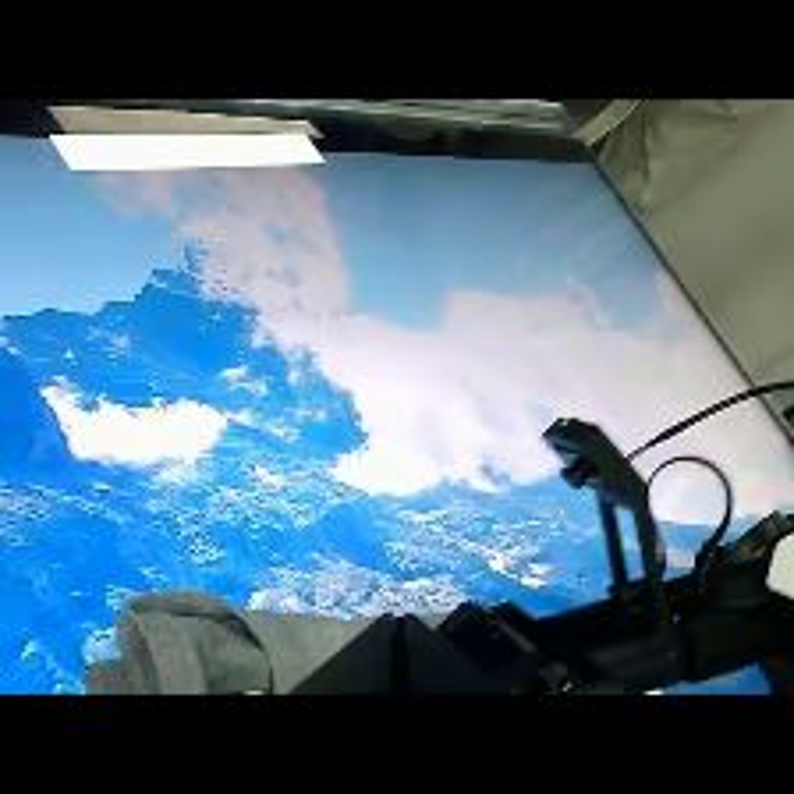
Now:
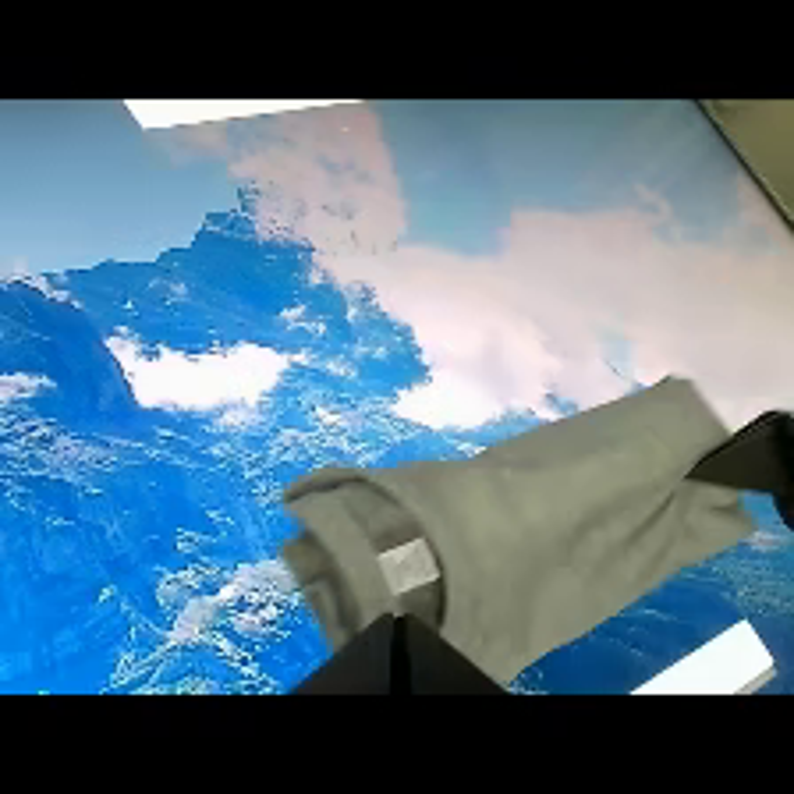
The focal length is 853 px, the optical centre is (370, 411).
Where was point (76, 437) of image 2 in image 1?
[6, 487]
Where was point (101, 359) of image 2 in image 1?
[36, 408]
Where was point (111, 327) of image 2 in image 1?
[49, 377]
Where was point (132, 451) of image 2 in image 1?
[65, 504]
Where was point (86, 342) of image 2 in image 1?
[22, 389]
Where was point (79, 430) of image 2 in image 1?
[10, 479]
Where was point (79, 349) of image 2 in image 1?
[15, 396]
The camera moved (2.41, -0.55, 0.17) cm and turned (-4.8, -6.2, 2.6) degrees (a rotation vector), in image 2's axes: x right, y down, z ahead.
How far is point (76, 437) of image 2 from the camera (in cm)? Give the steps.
Same point in image 1: (6, 487)
Lens distortion: small
With the camera's turn undone = (6, 487) rotated by (4.8, 6.2, -2.6) degrees = (114, 427)
Disparity in x = 114 - 76 = 38 px
Pixels from centre = 114 - 370 = -256 px
Depth = (focal length * move right - pixels from centre * move ahead) / disparity = (853 * 2.41 - (-256) * 0.17) / 38 = (2055.73 - (-43.52)) / 38 = 2099.25 / 38 = 55.2 cm
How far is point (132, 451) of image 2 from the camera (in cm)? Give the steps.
Same point in image 1: (65, 504)
Lens distortion: small
With the camera's turn undone = (65, 504) rotated by (4.8, 6.2, -2.6) degrees = (170, 442)
Disparity in x = 170 - 132 = 38 px
Pixels from centre = 170 - 370 = -200 px
Depth = (focal length * move right - pixels from centre * move ahead) / disparity = (853 * 2.41 - (-200) * 0.17) / 38 = (2055.73 - (-34)) / 38 = 2089.73 / 38 = 55.0 cm
